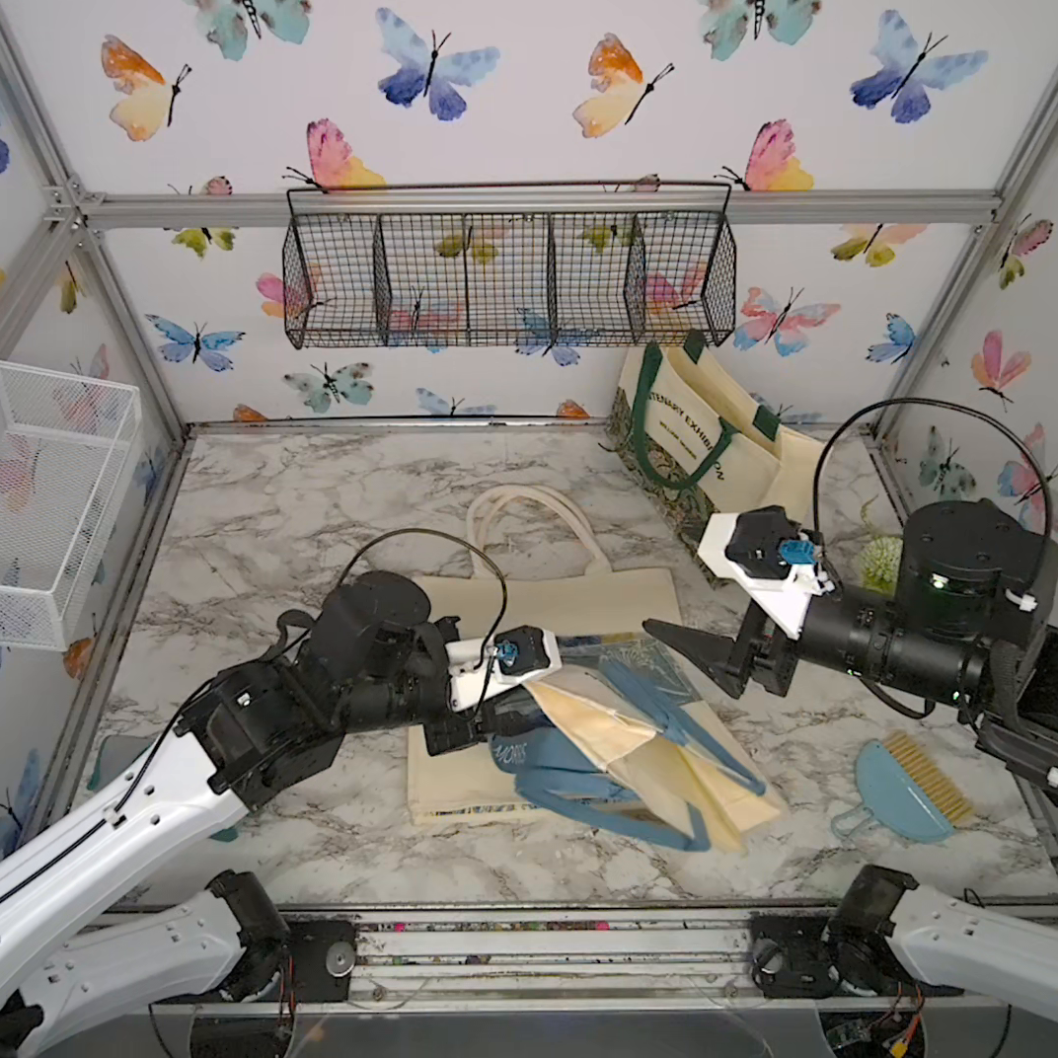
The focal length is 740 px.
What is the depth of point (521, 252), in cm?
98.5
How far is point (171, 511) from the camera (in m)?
1.138
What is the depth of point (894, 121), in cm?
89.6
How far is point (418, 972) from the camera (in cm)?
75.0
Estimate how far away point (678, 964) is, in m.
0.760
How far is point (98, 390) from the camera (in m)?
0.780
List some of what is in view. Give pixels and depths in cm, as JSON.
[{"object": "aluminium base rail", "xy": [808, 958], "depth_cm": 75.0}]
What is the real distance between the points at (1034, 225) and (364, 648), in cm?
97.9
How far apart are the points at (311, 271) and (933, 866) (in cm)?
103.3
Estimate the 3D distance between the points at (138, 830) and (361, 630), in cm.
17.1
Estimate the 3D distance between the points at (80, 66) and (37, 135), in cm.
9.4
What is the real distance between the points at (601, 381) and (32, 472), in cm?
80.8
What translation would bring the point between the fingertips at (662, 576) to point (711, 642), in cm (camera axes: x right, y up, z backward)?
1.5, -3.5, 7.0
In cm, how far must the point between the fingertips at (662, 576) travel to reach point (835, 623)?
12.6
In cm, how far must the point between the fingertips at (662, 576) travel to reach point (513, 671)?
13.1
